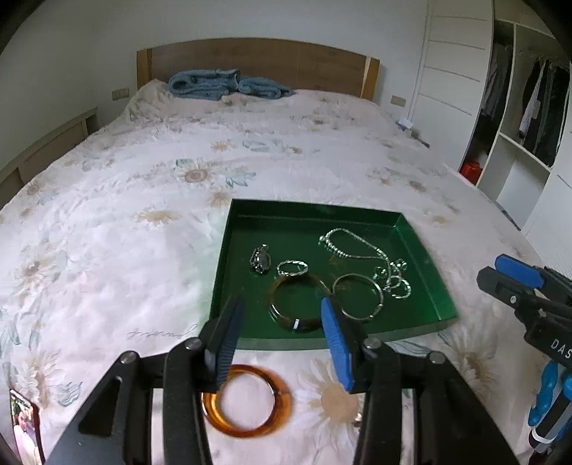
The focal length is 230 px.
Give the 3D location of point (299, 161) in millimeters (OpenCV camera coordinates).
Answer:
(34, -179, 553)

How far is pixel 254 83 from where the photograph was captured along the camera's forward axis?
1136mm

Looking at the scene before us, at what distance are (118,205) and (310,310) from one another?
0.395 m

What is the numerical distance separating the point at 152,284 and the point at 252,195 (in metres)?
0.237

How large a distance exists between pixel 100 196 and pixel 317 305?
490mm

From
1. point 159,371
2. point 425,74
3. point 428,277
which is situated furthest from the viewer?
point 425,74

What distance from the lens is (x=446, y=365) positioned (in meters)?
0.056

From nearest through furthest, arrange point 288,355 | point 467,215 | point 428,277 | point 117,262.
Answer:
point 288,355, point 117,262, point 428,277, point 467,215

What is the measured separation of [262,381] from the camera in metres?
0.180

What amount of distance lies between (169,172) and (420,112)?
6.988 ft

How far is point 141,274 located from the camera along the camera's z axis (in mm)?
247

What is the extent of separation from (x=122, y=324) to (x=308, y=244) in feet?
0.893

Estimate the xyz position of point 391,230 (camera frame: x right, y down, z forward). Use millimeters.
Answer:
(192, -5, 381)

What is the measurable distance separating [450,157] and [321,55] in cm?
125.6

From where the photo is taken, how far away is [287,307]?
0.803ft

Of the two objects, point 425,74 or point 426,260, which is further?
point 425,74

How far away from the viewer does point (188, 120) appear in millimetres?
862

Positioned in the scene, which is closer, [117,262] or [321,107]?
[117,262]

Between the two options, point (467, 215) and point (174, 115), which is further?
point (174, 115)

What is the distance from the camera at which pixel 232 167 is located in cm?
49.1

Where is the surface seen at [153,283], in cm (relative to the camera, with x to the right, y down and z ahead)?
(-16.4, 6.2, 24.1)

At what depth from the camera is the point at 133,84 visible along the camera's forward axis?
1.176 meters

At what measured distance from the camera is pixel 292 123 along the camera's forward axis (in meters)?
0.879
